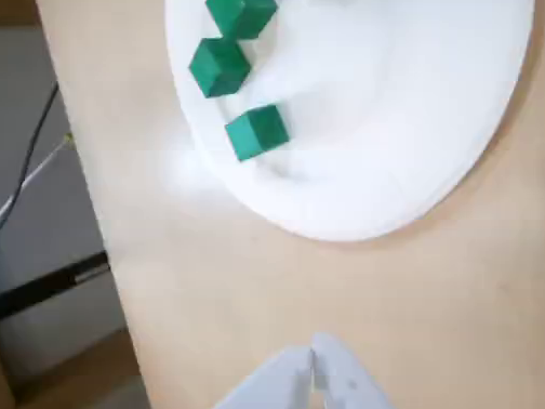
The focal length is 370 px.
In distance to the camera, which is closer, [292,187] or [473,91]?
[473,91]

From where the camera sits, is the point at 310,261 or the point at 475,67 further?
the point at 310,261

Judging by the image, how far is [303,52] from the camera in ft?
0.587

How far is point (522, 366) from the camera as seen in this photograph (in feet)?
0.539

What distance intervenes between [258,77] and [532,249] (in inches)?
5.41

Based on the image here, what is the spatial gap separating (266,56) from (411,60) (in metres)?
0.069

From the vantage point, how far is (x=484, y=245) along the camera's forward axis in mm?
158

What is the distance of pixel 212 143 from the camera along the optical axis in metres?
0.227

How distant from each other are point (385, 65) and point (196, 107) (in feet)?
0.375

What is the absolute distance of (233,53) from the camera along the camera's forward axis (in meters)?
0.193

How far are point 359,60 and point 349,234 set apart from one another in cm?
7.6

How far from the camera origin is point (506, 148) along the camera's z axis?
0.146 meters

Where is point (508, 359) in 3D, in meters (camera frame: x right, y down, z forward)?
(0.095, 0.063, 0.166)

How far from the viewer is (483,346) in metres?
0.170

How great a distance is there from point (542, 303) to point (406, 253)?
49mm

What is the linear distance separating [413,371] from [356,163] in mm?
103

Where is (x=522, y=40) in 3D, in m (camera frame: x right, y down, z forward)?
(0.078, -0.052, 0.130)

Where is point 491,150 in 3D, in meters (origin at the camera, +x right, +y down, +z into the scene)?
(0.078, -0.019, 0.148)

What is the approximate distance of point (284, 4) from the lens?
0.178m

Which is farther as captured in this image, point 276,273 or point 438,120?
point 276,273

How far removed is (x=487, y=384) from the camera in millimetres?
174
